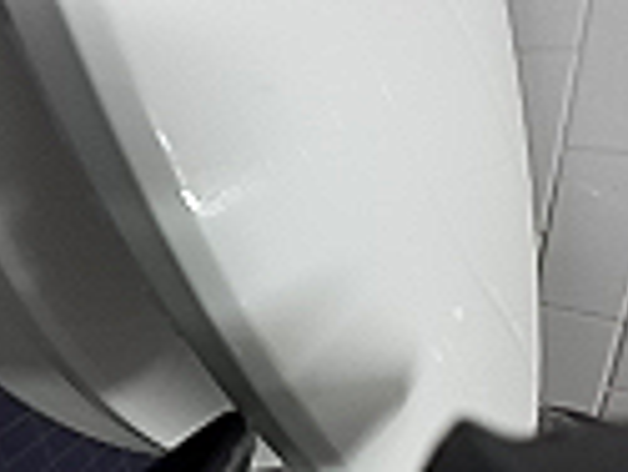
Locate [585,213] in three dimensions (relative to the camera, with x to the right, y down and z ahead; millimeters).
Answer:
(256, -21, 426)

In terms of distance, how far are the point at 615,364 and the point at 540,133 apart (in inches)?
9.78

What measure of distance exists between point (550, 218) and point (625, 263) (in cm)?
7.9

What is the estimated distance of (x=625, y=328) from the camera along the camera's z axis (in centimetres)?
44.1

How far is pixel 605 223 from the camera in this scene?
16.64 inches

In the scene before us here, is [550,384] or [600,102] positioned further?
[550,384]

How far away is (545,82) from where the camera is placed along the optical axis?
1.351 feet

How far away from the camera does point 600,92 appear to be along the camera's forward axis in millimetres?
401

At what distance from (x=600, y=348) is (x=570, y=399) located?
74 millimetres

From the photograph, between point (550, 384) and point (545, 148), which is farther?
point (550, 384)

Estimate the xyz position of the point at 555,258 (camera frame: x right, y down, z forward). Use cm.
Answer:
(24.1, 2.3, 44.9)

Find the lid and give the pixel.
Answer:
(334, 188)

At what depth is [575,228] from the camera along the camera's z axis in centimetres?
43.3

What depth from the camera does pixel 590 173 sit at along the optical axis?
0.417 m

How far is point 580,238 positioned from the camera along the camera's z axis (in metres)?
0.434

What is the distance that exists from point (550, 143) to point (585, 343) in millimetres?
211

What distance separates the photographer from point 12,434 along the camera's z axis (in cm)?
60.4
